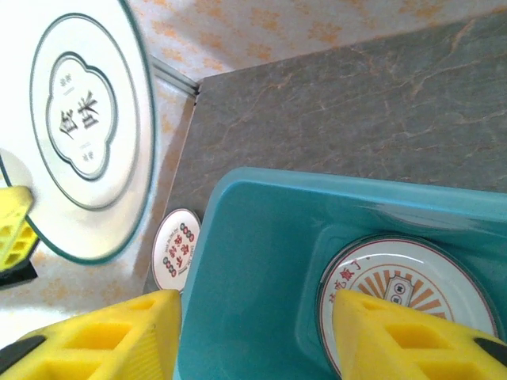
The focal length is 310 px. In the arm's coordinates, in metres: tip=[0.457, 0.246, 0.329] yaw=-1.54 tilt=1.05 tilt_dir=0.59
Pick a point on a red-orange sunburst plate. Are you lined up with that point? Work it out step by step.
Red-orange sunburst plate: pixel (408, 281)
Going straight down, the gripper lands at: (461, 307)
Gap right in the picture ≈ -0.044 m
Gap up in the picture ≈ 0.026 m
Picture right, in the arm's axes = (cos(yaw), sin(yaw)) = (cos(-1.54), sin(-1.54)) = (0.031, -1.000)
Picture up, in the arm's axes = (-sin(yaw), cos(yaw)) = (1.000, 0.031)
Move = gap right × picture right + gap up × picture up = -0.044 × (0.031, -1.000) + 0.026 × (1.000, 0.031) = (0.025, 0.045) m
New position = tip + move = (0.457, 0.246) + (0.025, 0.045) = (0.482, 0.291) m
Distance to move = √(0.025² + 0.045²) = 0.051 m
Lined up (within 0.02 m)? 0.051 ≥ 0.02, so no
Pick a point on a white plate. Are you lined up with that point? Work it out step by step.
White plate: pixel (89, 134)
Going straight down, the gripper lands at: (461, 307)
Gap right in the picture ≈ -0.113 m
Gap up in the picture ≈ 0.095 m
Picture right, in the arm's axes = (cos(yaw), sin(yaw)) = (cos(-1.54), sin(-1.54)) = (0.031, -1.000)
Picture up, in the arm's axes = (-sin(yaw), cos(yaw)) = (1.000, 0.031)
Move = gap right × picture right + gap up × picture up = -0.113 × (0.031, -1.000) + 0.095 × (1.000, 0.031) = (0.091, 0.116) m
New position = tip + move = (0.457, 0.246) + (0.091, 0.116) = (0.548, 0.362) m
Distance to move = √(0.091² + 0.116²) = 0.147 m
Lined up (within 0.02 m)? 0.147 ≥ 0.02, so no
